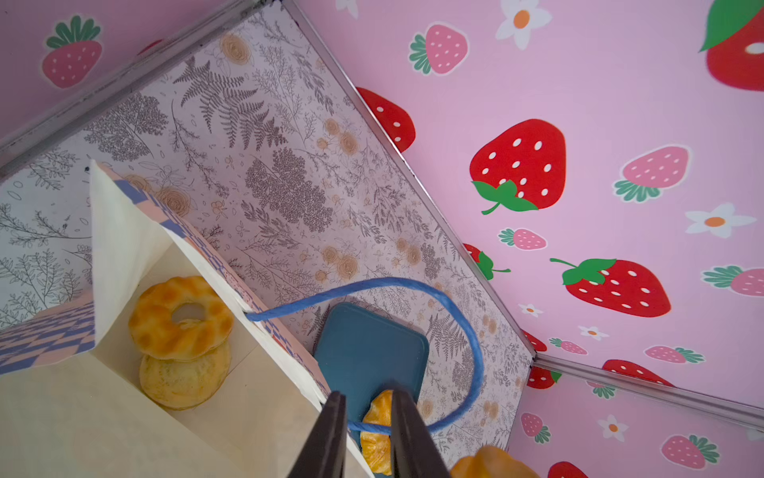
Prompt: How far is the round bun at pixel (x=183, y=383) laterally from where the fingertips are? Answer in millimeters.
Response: Left: 211 mm.

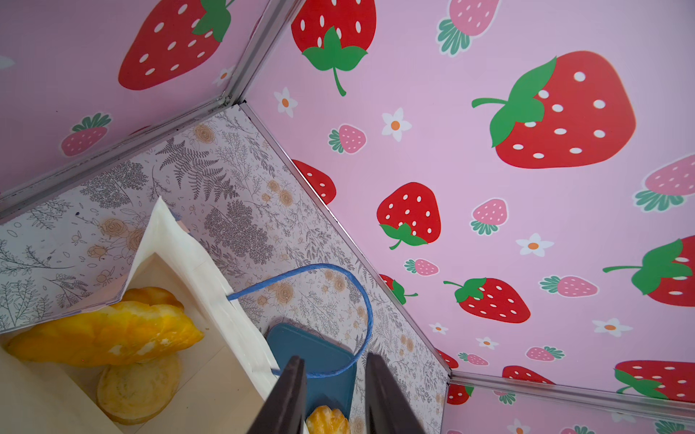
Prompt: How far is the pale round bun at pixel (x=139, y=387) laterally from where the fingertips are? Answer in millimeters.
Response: Left: 252 mm.

